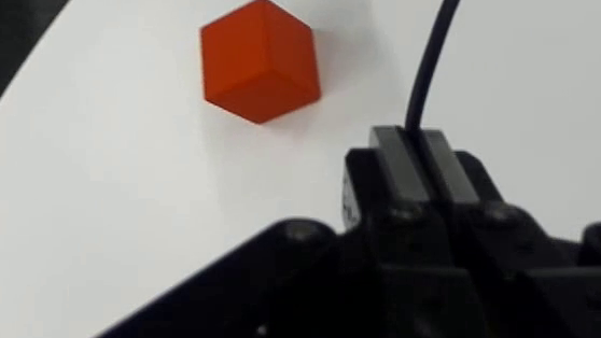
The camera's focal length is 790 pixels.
The camera's distance to the red cube at pixel 260,61 comes out to 17 inches.
Of the spot at 4,156 and the spot at 273,165, the camera is farther from the spot at 4,156.
From the viewpoint of this photo, the spot at 150,248 is 21 inches away.
In this image, the depth of the white table at pixel 72,186 is roughly 24 inches.
Of the spot at 296,156 and the spot at 27,134, the one farther from the camera is the spot at 27,134.
Relative to the camera, the spot at 507,85 sits at a depth of 15 inches.
The range from the camera to the spot at 585,208 is 14 inches.
